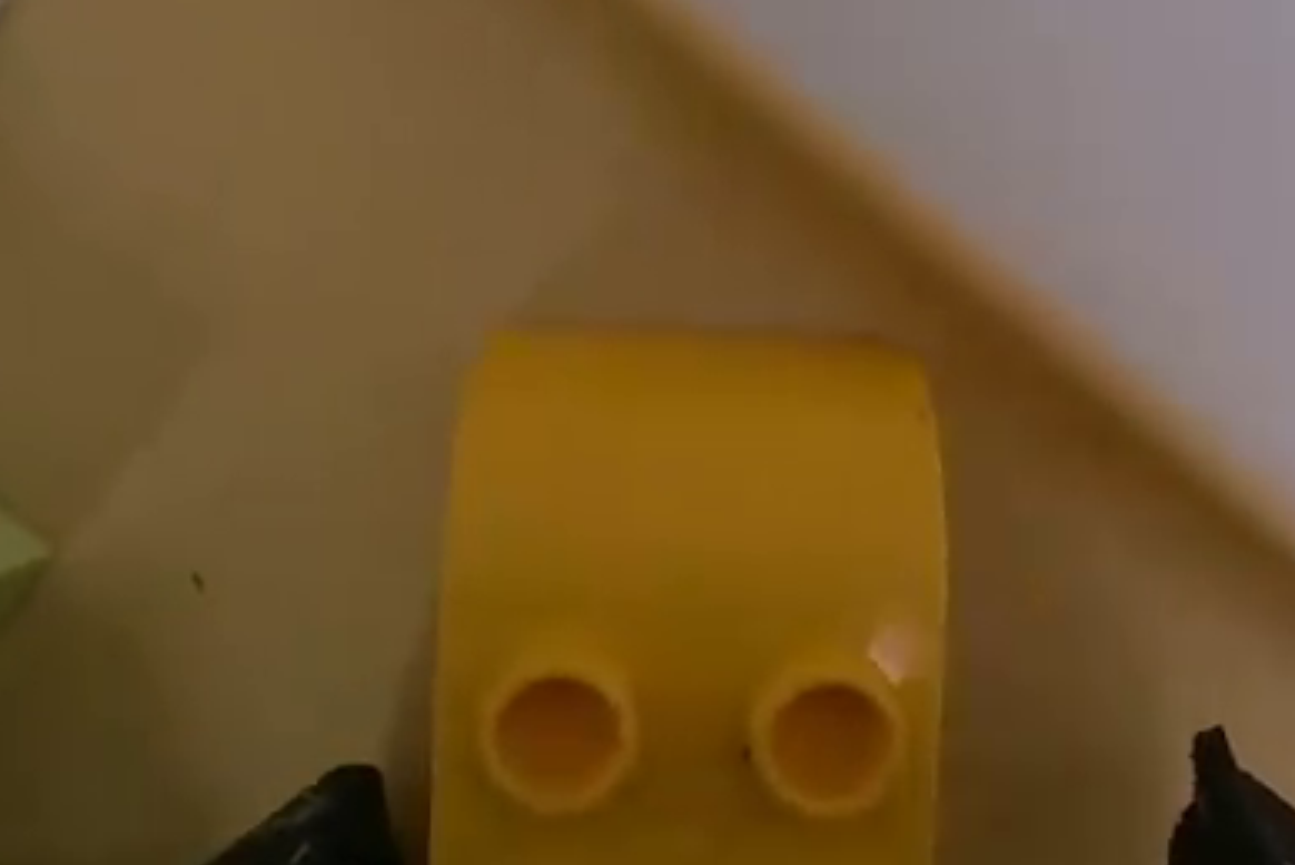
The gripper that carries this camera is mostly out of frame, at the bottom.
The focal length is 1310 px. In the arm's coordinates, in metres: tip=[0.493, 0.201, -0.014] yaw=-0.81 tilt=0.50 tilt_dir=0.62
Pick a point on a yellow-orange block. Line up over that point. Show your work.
Yellow-orange block: at (685, 562)
Going straight down, the gripper lands at: (779, 843)
Error right in the picture ≈ -0.006 m
Error up in the picture ≈ 0.022 m
Picture right, in the arm's axes = (cos(yaw), sin(yaw)) = (cos(-0.81), sin(-0.81)) = (0.689, -0.724)
Picture up, in the arm's axes = (-sin(yaw), cos(yaw)) = (0.724, 0.689)
Move = error right × picture right + error up × picture up = -0.006 × (0.689, -0.724) + 0.022 × (0.724, 0.689) = (0.012, 0.020) m
Goal = tip + move = (0.493, 0.201) + (0.012, 0.020) = (0.505, 0.221) m
Distance to move = √(0.012² + 0.020²) = 0.023 m
Lined up before moving (within 0.02 m)? 0.023 ≥ 0.02, so no
